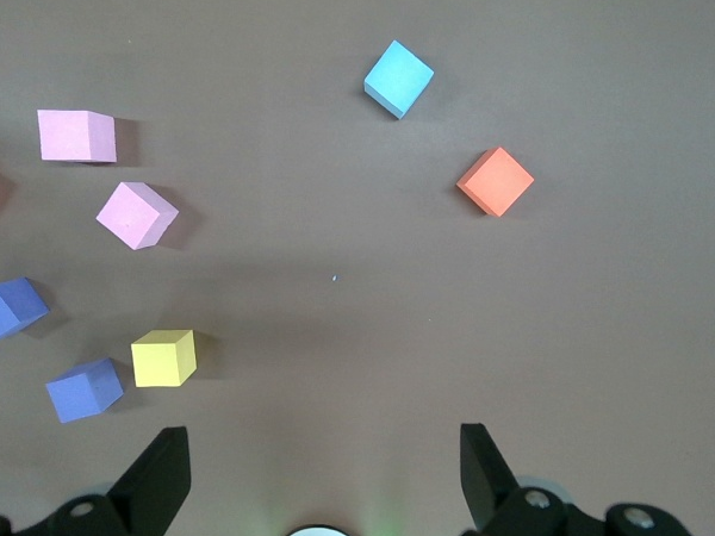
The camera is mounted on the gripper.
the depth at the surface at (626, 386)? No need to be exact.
Its depth is about 66 cm.

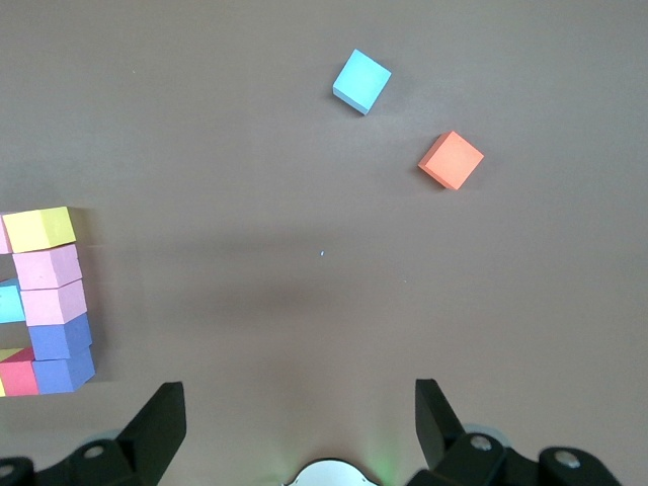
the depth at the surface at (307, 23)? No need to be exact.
Its depth is about 58 cm.

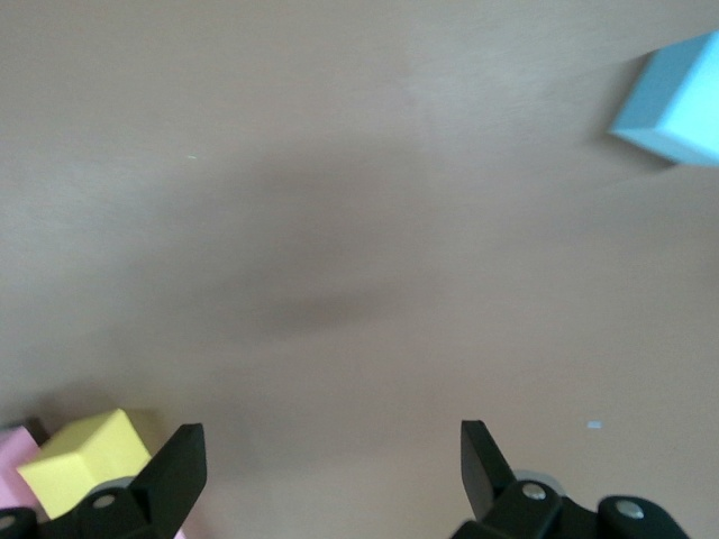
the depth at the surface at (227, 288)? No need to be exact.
Its depth is about 37 cm.

